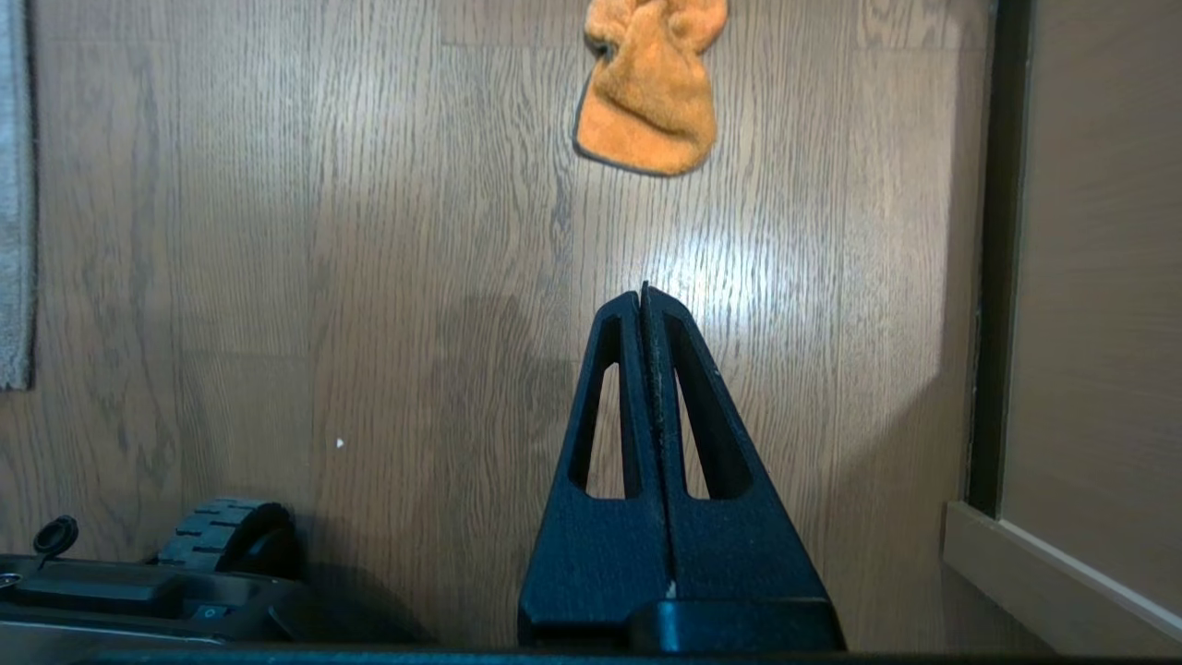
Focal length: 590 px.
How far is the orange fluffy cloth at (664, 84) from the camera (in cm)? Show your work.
Real size ≈ 10.9 cm
Opposite edges: (590, 78), (710, 89)
Size in the image = √((710 - 590)² + (89 - 78)²) = 121 px
Depth = focal length · real size / size in the image = 590 · 10.9 / 121 = 53.1 cm
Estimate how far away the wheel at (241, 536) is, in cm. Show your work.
Real size ≈ 10.8 cm
Opposite edges: (175, 531), (298, 541)
Size in the image = √((298 - 175)² + (541 - 531)²) = 123 px
Depth = focal length · real size / size in the image = 590 · 10.8 / 123 = 51.8 cm
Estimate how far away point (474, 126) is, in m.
0.564
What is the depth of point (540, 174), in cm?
56.4
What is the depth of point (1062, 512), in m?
0.434
